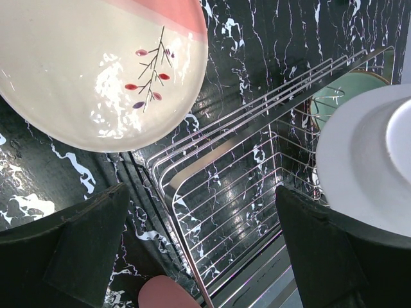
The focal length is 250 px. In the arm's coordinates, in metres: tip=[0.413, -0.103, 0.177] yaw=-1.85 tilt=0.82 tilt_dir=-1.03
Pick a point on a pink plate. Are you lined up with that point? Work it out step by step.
Pink plate: at (96, 70)
Spot straight below the gripper: (120, 139)
Gap right in the picture ≈ -0.017 m
Gap up in the picture ≈ 0.069 m
Picture right, in the arm's axes = (cos(yaw), sin(yaw)) = (cos(-1.85), sin(-1.85)) = (-0.276, -0.961)
Picture up, in the arm's axes = (-sin(yaw), cos(yaw)) = (0.961, -0.276)
Move = gap right × picture right + gap up × picture up = -0.017 × (-0.276, -0.961) + 0.069 × (0.961, -0.276) = (0.071, -0.003) m
Target = tip + move = (0.413, -0.103) + (0.071, -0.003) = (0.484, -0.106) m
Length of the move = √(0.071² + (-0.003)²) = 0.071 m
Lined up (within 0.02 m)? 0.071 ≥ 0.02, so no
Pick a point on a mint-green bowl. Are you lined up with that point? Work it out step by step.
Mint-green bowl: at (340, 96)
Spot straight below the gripper: (120, 139)
Gap right in the picture ≈ 0.335 m
Gap up in the picture ≈ 0.038 m
Picture right, in the arm's axes = (cos(yaw), sin(yaw)) = (cos(-1.85), sin(-1.85)) = (-0.276, -0.961)
Picture up, in the arm's axes = (-sin(yaw), cos(yaw)) = (0.961, -0.276)
Move = gap right × picture right + gap up × picture up = 0.335 × (-0.276, -0.961) + 0.038 × (0.961, -0.276) = (-0.056, -0.332) m
Target = tip + move = (0.413, -0.103) + (-0.056, -0.332) = (0.357, -0.435) m
Length of the move = √((-0.056)² + (-0.332)²) = 0.337 m
Lined up (within 0.02 m)? 0.337 ≥ 0.02, so no
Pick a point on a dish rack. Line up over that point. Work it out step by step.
Dish rack: at (257, 160)
Spot straight below the gripper: (120, 139)
Gap right in the picture ≈ 0.229 m
Gap up in the picture ≈ -0.071 m
Picture right, in the arm's axes = (cos(yaw), sin(yaw)) = (cos(-1.85), sin(-1.85)) = (-0.276, -0.961)
Picture up, in the arm's axes = (-sin(yaw), cos(yaw)) = (0.961, -0.276)
Move = gap right × picture right + gap up × picture up = 0.229 × (-0.276, -0.961) + (-0.071) × (0.961, -0.276) = (-0.131, -0.200) m
Target = tip + move = (0.413, -0.103) + (-0.131, -0.200) = (0.282, -0.303) m
Length of the move = √((-0.131)² + (-0.200)²) = 0.239 m
Already lined up (within 0.02 m)? 0.239 ≥ 0.02, so no
